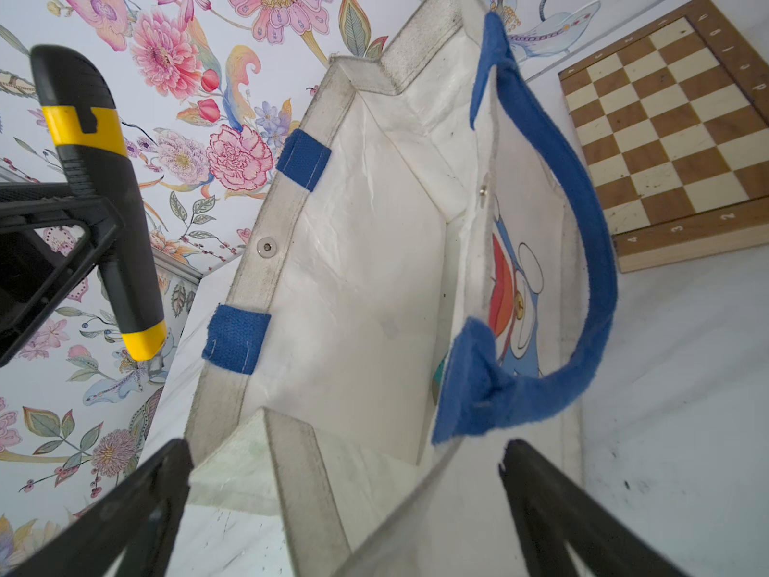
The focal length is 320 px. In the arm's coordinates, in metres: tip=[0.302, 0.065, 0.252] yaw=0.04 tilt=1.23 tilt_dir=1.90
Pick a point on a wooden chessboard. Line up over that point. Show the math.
Wooden chessboard: pixel (696, 133)
Where the gripper would land: (549, 514)
Gap right in the picture: about 0.196 m
Gap up in the picture: about 0.226 m
Picture right, in the arm's axes = (cos(yaw), sin(yaw)) = (cos(0.04), sin(0.04)) = (0.999, 0.040)
Picture up, in the arm's axes = (-sin(yaw), cos(yaw)) = (-0.040, 0.999)
Move = gap right * picture right + gap up * picture up = 0.196 * (0.999, 0.040) + 0.226 * (-0.040, 0.999) = (0.187, 0.234) m
Target = tip + move = (0.302, 0.065) + (0.187, 0.234) = (0.489, 0.299) m
Distance to move = sqrt(0.187^2 + 0.234^2) = 0.300 m
Lined up before moving (within 0.02 m)? 0.300 >= 0.02, so no
